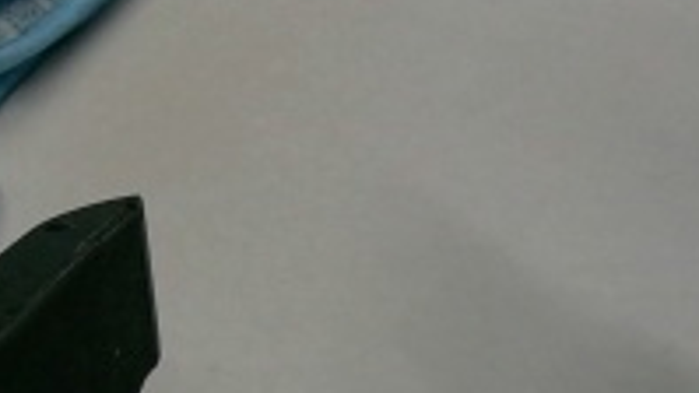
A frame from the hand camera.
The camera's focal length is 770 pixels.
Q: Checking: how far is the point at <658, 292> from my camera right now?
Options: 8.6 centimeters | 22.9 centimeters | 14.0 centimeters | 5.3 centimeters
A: 14.0 centimeters
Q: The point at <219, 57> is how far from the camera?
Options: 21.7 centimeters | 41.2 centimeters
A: 21.7 centimeters
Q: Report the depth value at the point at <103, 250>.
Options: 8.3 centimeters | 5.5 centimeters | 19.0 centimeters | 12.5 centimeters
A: 8.3 centimeters
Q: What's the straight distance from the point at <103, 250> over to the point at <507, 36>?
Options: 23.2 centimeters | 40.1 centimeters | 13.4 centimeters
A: 13.4 centimeters
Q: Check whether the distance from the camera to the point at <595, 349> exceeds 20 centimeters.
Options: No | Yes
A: No
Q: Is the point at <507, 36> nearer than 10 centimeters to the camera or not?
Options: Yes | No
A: No
